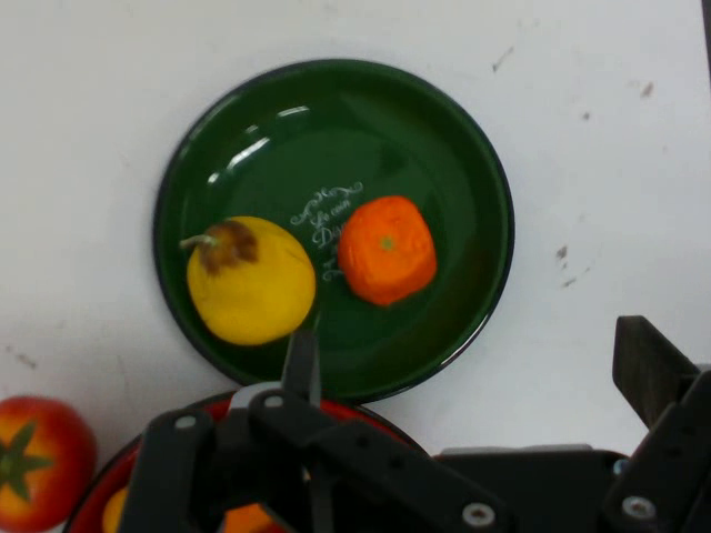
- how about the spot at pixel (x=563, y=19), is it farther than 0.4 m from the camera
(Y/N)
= Y.
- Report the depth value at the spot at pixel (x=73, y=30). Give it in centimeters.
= 48.8
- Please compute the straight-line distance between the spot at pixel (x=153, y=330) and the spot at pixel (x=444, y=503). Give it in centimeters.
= 36.5
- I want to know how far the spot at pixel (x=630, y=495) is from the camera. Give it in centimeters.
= 9.7
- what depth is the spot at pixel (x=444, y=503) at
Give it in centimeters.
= 9.6
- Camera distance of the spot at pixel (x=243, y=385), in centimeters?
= 39.4
